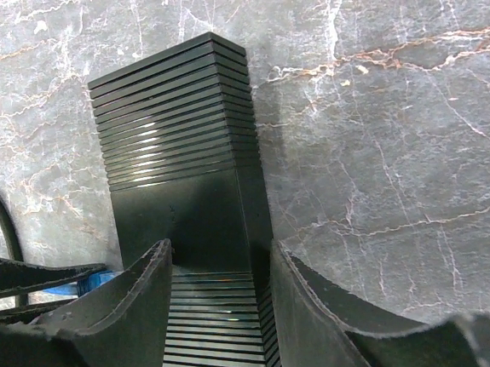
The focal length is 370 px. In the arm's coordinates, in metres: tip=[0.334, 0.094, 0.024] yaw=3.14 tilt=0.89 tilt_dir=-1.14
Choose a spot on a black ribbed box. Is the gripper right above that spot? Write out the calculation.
Black ribbed box: at (172, 101)
Going straight down, the gripper lands at: (222, 247)
Offset right in the picture ≈ -0.016 m
Offset up in the picture ≈ 0.058 m
Picture right, in the arm's axes = (cos(yaw), sin(yaw)) = (cos(3.14), sin(3.14)) = (-1.000, 0.002)
Picture up, in the arm's axes = (-sin(yaw), cos(yaw)) = (-0.002, -1.000)
Move = offset right × picture right + offset up × picture up = -0.016 × (-1.000, 0.002) + 0.058 × (-0.002, -1.000) = (0.016, -0.058) m
Goal = tip + move = (0.334, 0.094) + (0.016, -0.058) = (0.350, 0.036) m
Length of the move = √(0.016² + (-0.058)²) = 0.060 m
Lined up (within 0.02 m)? 0.060 ≥ 0.02, so no
